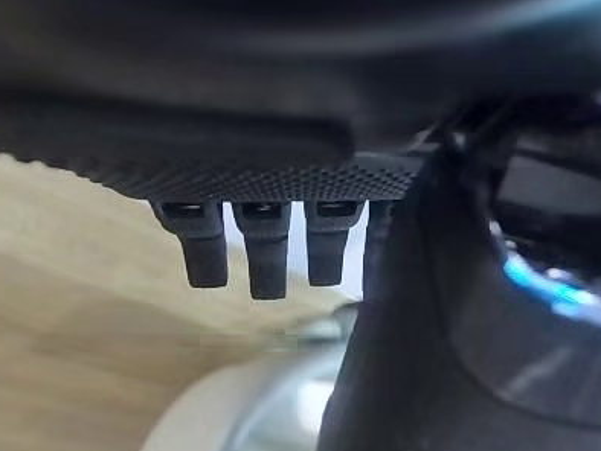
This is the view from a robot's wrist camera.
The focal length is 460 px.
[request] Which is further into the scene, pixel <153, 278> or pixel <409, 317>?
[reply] pixel <153, 278>
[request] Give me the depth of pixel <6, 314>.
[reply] 5.3 in
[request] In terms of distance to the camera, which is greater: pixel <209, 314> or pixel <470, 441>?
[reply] pixel <209, 314>
